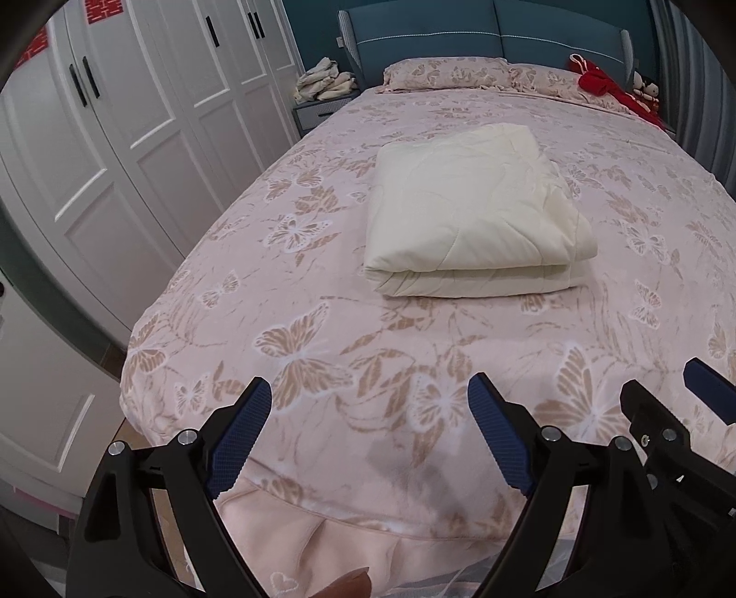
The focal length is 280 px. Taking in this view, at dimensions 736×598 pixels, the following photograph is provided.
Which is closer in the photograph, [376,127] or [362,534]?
[362,534]

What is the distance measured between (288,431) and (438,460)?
0.455ft

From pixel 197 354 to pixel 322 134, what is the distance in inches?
31.35

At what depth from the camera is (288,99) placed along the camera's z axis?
1.529m

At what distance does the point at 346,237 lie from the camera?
1.374 ft

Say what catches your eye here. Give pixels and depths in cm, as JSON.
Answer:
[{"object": "bed", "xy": [299, 350], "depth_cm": 29.9}, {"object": "cream quilted blanket", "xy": [469, 216], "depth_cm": 24.3}]

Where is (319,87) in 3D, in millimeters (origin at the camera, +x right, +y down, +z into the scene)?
(-314, -1375, 1445)

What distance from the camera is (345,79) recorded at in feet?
4.626

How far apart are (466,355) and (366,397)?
0.340ft

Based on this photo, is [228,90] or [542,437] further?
[228,90]

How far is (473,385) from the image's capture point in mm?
108

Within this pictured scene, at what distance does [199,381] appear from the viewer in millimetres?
293

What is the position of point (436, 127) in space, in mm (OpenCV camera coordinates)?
(195, -487, 683)

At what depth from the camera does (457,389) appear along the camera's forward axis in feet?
0.787

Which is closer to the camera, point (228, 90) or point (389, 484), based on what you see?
point (389, 484)

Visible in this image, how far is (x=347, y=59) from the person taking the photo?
1.373 m

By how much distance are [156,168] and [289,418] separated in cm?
114.4

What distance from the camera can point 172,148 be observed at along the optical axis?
85.5cm
